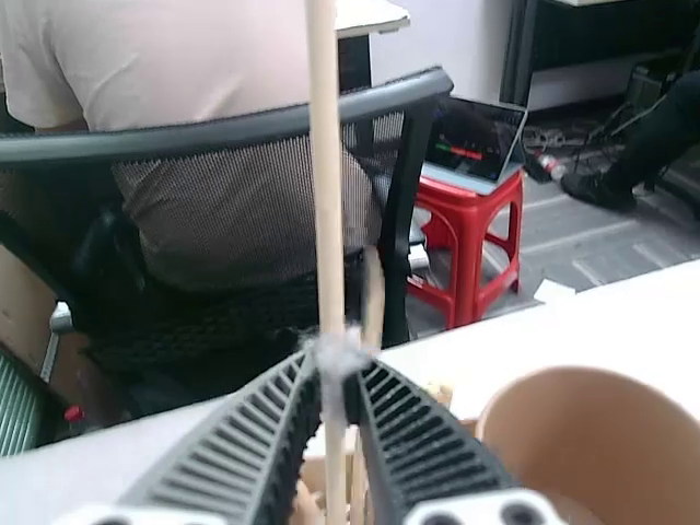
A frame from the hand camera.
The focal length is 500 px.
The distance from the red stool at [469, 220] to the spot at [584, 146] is 1.103 m.
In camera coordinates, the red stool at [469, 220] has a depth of 1.125 m.
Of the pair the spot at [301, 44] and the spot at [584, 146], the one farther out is the spot at [584, 146].
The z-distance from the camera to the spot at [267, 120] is 0.442 m.
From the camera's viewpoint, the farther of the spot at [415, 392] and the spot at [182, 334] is the spot at [182, 334].
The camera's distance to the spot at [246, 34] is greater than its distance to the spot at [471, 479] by 0.399 m.
